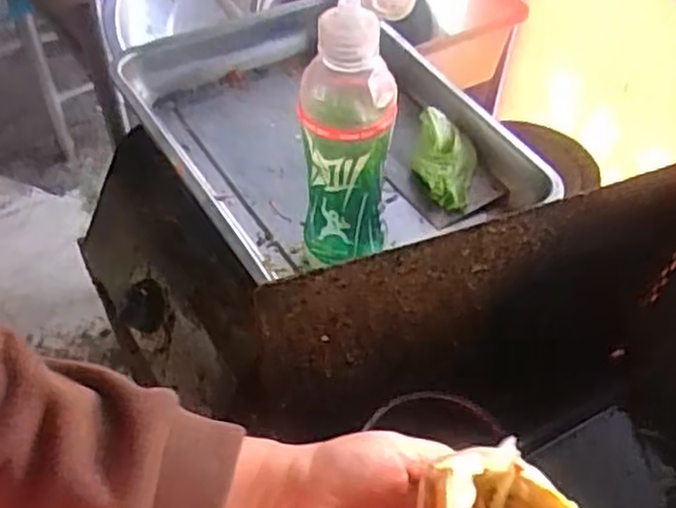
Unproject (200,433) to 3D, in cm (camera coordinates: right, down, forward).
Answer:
(-7.3, 9.7, 38.8)

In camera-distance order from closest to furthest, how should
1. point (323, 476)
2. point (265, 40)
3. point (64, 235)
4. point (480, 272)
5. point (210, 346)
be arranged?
point (323, 476) < point (480, 272) < point (210, 346) < point (265, 40) < point (64, 235)

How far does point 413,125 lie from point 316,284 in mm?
287

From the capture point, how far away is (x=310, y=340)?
1.722 ft

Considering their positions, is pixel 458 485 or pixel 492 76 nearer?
pixel 458 485

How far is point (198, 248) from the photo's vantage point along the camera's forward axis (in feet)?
2.42

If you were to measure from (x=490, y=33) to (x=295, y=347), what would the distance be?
0.60 meters

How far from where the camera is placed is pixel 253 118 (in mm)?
779

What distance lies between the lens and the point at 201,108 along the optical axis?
2.599 ft

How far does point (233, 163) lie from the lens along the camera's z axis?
733 millimetres

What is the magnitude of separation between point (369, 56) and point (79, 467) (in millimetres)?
309

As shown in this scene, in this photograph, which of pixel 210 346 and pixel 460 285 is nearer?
pixel 460 285

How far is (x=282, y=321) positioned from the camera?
0.50 meters

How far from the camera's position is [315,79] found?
53.0 cm

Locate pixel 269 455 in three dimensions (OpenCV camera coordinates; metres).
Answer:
(-0.037, 0.110, 0.390)

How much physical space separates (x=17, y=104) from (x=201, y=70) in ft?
4.12

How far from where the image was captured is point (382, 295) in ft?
1.73

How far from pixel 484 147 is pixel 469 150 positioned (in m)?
0.01

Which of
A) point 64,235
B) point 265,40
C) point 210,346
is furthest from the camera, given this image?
point 64,235

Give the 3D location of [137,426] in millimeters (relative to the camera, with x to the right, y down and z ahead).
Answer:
(-104, 90, 375)

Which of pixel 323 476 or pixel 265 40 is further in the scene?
pixel 265 40

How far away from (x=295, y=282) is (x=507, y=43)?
63.4 cm

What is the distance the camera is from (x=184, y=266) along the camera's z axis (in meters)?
0.71
